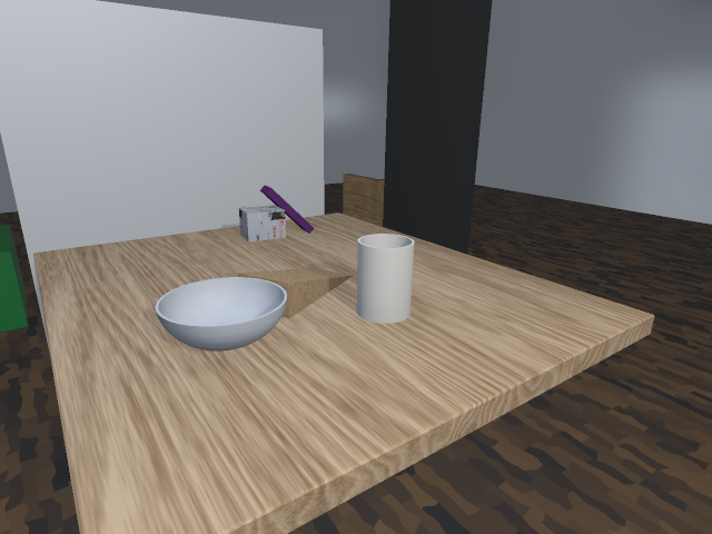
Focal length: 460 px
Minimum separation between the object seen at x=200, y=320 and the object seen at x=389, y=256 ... 9.4 cm
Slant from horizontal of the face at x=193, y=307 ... 53°
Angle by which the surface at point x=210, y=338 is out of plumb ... 24°
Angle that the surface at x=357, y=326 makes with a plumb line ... 90°
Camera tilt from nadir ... 71°
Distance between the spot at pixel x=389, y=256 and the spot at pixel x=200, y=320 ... 23.7 cm
